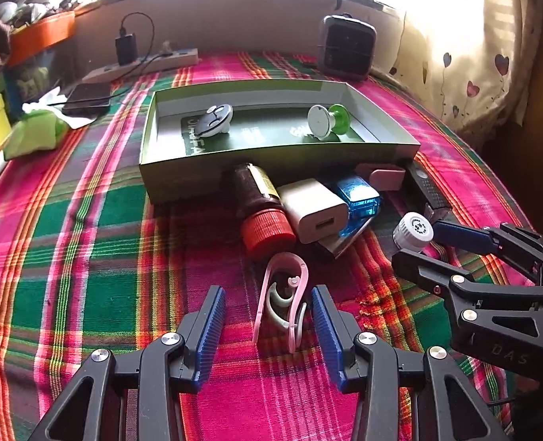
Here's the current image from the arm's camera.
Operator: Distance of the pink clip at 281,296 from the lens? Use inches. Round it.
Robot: About 5 in.
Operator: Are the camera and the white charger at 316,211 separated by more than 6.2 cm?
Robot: Yes.
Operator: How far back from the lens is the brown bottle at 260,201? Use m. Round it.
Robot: About 0.13 m.
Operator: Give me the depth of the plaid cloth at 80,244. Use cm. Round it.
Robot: About 13 cm.
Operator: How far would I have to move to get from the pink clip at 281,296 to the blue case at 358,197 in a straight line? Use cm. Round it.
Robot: About 8 cm.
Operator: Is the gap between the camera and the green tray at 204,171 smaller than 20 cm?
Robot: Yes.
